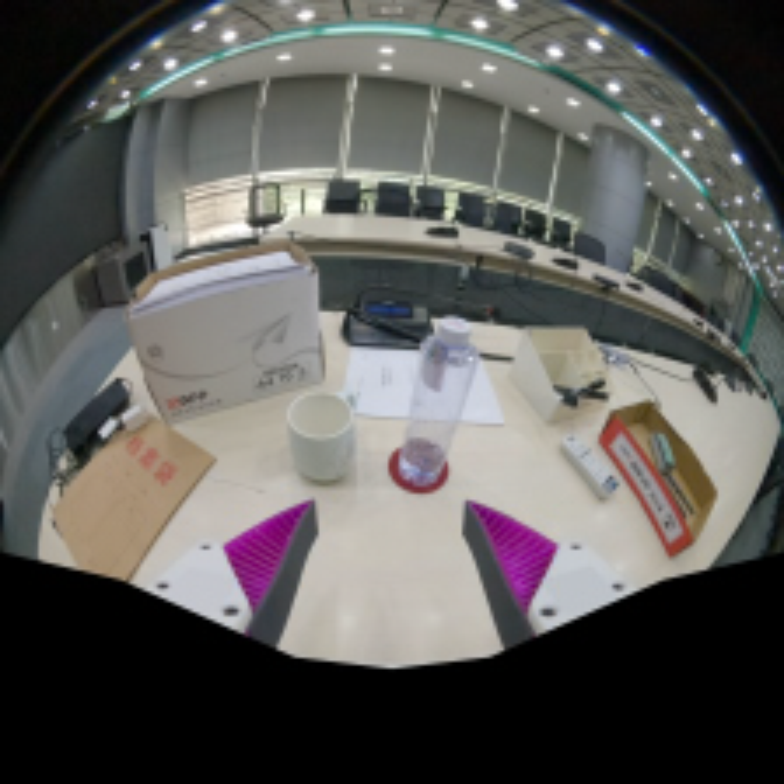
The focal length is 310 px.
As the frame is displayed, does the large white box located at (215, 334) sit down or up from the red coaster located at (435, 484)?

up

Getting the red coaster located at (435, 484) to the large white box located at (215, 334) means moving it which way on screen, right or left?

left

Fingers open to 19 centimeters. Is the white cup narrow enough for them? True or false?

true

